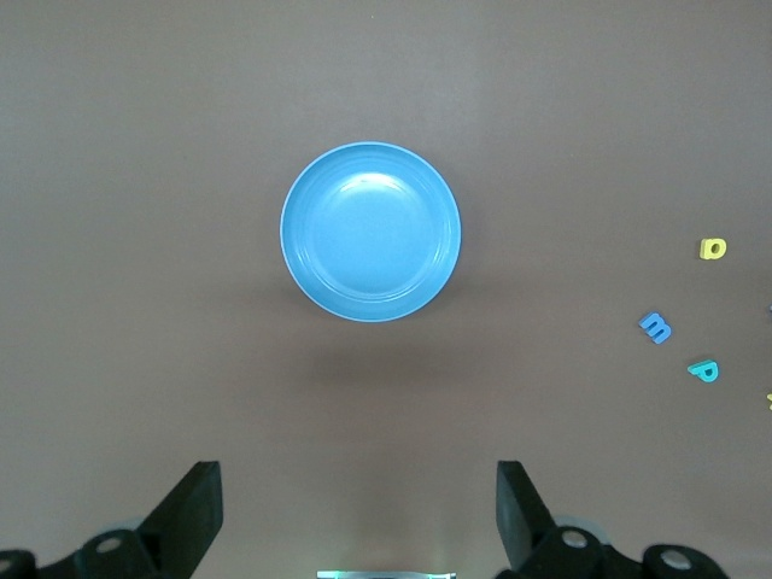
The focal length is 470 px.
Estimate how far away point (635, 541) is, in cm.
63.6
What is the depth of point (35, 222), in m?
0.531
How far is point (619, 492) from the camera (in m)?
0.618
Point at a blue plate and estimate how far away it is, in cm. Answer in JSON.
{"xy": [369, 232], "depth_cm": 53.1}
